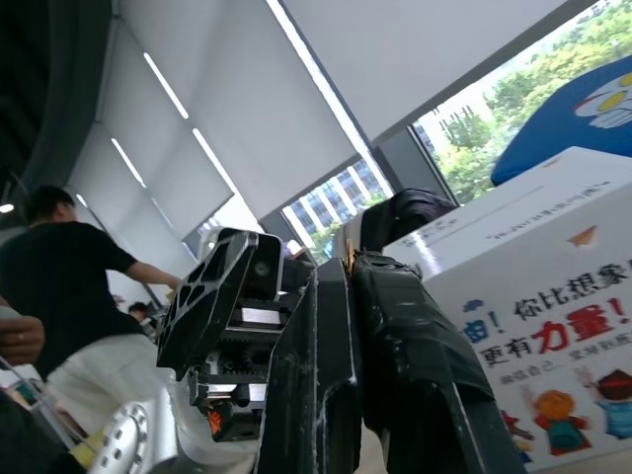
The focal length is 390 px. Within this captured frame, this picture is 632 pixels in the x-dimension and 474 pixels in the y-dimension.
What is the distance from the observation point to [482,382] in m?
0.059

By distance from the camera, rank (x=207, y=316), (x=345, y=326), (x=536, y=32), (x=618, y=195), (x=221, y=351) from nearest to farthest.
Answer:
1. (x=345, y=326)
2. (x=207, y=316)
3. (x=221, y=351)
4. (x=618, y=195)
5. (x=536, y=32)

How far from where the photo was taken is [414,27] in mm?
1142

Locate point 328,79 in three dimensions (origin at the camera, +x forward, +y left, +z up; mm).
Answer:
(1592, -76, 646)

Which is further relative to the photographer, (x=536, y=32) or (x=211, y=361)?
(x=536, y=32)

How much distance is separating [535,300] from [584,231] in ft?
0.142

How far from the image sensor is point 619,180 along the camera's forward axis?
192mm

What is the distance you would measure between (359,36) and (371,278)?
1.416m

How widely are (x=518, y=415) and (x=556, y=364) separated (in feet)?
0.129

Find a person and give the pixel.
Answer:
(58,276)

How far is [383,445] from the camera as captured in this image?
0.064 meters

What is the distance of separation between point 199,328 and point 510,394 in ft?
0.627

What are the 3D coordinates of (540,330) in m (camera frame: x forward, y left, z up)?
(0.212, -0.127, -0.051)

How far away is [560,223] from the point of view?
0.198 metres

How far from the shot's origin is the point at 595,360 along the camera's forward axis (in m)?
0.205

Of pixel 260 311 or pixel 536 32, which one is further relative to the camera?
pixel 536 32

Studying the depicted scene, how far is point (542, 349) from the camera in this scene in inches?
8.41

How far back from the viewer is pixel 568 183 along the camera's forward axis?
228 mm
